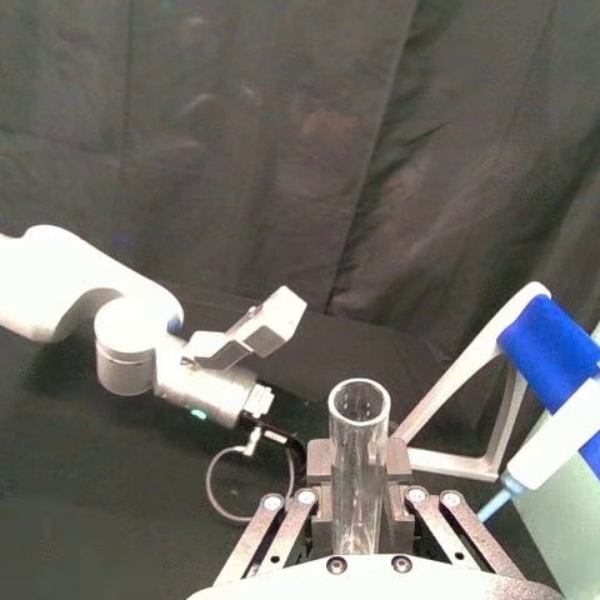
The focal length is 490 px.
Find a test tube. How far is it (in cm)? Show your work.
Position in the image: (358, 400)
Edges: (331, 466), (384, 466)
Apparent span = 384 - 331 = 53 px
True span ≈ 1.7 cm
Distance from the camera = focal length × true span / apparent span = 490 × 1.7 / 53 = 15.7 cm
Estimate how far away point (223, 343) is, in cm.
40.3
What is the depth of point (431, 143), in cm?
77.3
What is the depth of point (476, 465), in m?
0.650
